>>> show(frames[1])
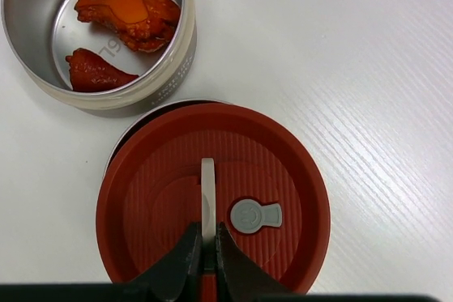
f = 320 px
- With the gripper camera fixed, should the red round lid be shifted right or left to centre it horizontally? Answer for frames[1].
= right
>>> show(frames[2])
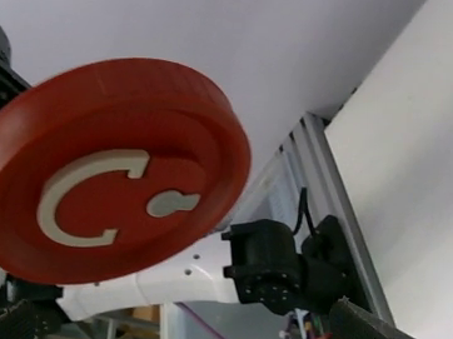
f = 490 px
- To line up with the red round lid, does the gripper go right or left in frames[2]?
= left
